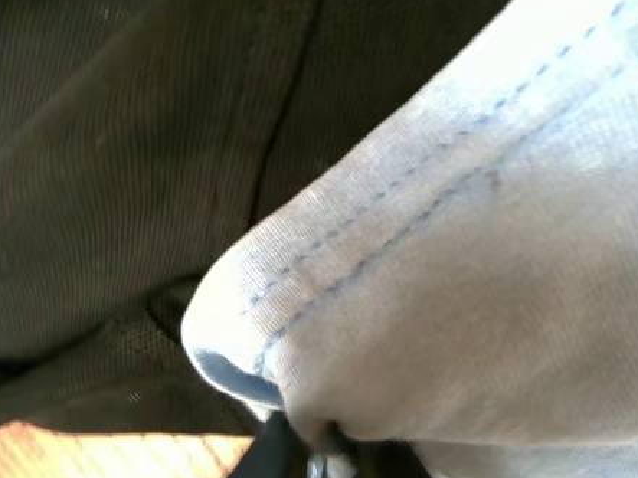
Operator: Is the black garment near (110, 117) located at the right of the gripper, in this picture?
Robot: No
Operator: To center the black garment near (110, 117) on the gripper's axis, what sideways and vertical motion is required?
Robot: It's 44 mm left and 55 mm up.
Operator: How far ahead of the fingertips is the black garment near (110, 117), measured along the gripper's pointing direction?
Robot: Close to 23 mm.
